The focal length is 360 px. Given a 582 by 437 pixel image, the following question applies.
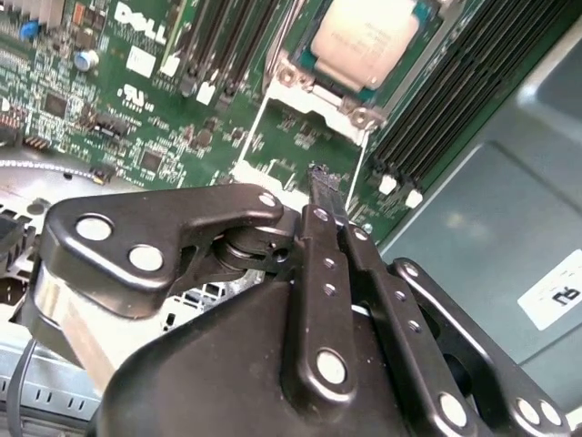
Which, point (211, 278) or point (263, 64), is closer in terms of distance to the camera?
point (211, 278)

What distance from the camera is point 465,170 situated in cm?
21.3

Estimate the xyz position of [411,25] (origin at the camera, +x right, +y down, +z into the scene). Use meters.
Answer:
(0.059, -0.093, 0.174)

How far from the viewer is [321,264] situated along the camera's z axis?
9.3cm

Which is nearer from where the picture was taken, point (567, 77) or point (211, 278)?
point (211, 278)

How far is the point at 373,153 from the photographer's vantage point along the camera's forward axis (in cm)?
21.7

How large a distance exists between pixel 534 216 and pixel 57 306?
0.179 metres

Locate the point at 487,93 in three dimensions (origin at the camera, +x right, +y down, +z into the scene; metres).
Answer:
(0.110, -0.069, 0.199)

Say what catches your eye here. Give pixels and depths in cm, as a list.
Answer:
- grey case wall (491,219): 18.0 cm
- cpu (364,37): 17.7 cm

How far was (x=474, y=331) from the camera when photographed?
4.06 inches

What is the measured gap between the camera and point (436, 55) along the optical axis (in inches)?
7.43

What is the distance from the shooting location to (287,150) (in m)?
0.219

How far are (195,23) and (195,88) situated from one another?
0.100 feet

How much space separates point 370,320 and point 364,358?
1.6cm

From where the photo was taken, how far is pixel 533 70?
195 millimetres

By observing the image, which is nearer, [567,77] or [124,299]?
[124,299]

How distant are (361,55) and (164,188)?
14.3cm

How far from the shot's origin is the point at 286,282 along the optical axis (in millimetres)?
92
